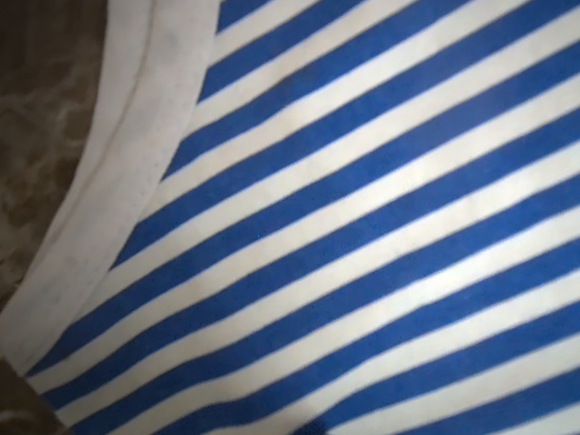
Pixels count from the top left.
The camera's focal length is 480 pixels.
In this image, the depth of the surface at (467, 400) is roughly 9.7 cm.
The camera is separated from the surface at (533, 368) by 9.4 cm.
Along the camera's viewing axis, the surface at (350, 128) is 9.2 cm out.
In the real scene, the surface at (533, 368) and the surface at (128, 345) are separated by 7.8 cm, point to point.
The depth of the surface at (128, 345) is 10.2 cm.
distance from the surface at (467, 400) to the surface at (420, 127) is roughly 4.8 cm
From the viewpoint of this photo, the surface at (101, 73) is 9.7 cm away.
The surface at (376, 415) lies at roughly 9.9 cm from the camera.
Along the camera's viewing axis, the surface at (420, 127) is 9.1 cm out.
